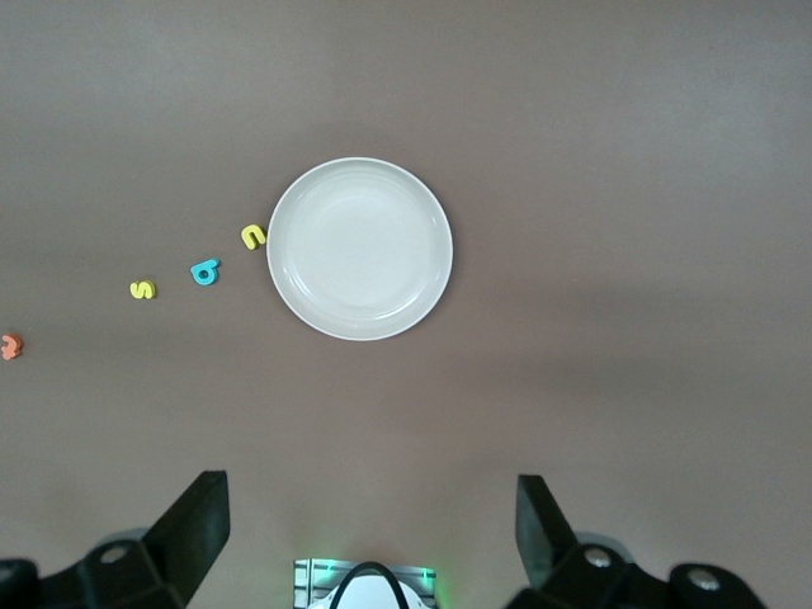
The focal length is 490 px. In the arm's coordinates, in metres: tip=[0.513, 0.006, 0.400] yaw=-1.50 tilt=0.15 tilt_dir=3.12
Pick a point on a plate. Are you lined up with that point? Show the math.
Plate: pixel (359, 234)
Where the gripper would land: (400, 264)
Gap right in the picture ≈ -0.044 m
Gap up in the picture ≈ 0.035 m
Picture right, in the arm's axes = (cos(yaw), sin(yaw)) = (cos(-1.50), sin(-1.50)) = (0.071, -0.997)
Picture up, in the arm's axes = (-sin(yaw), cos(yaw)) = (0.997, 0.071)
Move = gap right × picture right + gap up × picture up = -0.044 × (0.071, -0.997) + 0.035 × (0.997, 0.071) = (0.032, 0.046) m
Target = tip + move = (0.513, 0.006) + (0.032, 0.046) = (0.545, 0.052) m
Length of the move = √(0.032² + 0.046²) = 0.056 m
Lined up (within 0.02 m)? 0.056 ≥ 0.02, so no
